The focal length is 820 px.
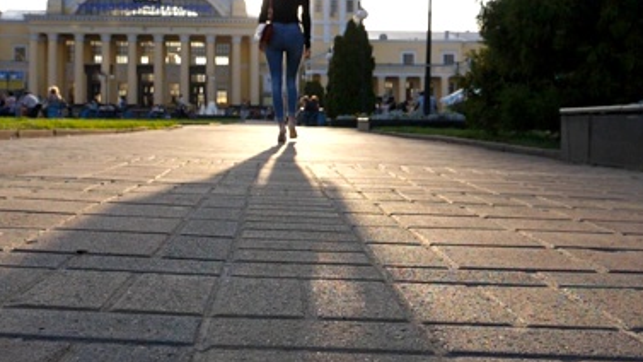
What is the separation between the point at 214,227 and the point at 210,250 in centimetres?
60

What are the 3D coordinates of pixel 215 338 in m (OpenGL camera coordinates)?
(-0.28, -0.42, -2.21)

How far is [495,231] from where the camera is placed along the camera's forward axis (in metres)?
4.32

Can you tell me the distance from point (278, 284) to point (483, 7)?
12.1 meters

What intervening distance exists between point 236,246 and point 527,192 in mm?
3529

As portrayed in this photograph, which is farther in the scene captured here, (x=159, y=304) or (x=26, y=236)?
(x=26, y=236)

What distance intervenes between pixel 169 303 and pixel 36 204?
2.38 m

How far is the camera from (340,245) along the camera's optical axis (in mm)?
3717

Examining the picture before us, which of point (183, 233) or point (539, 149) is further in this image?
point (539, 149)

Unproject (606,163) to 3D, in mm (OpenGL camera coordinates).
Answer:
(3517, 229, -10289)

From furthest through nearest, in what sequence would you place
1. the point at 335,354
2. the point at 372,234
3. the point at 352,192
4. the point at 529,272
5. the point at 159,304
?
the point at 352,192 > the point at 372,234 > the point at 529,272 > the point at 159,304 > the point at 335,354

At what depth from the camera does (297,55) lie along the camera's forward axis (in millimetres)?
10572

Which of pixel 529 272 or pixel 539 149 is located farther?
pixel 539 149

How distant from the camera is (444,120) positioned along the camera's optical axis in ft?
98.1

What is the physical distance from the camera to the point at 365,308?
2.60 meters

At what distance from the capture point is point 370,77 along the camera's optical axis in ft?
148

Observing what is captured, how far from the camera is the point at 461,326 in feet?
7.98

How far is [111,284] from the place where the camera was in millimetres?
2768

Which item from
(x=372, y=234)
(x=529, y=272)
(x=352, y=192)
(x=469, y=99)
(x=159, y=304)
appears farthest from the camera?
(x=469, y=99)

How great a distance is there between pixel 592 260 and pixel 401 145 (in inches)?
453

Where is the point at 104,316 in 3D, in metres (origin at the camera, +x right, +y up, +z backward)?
(-0.63, -0.39, -2.37)

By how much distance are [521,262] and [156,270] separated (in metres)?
1.52

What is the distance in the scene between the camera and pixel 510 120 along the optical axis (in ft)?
45.7
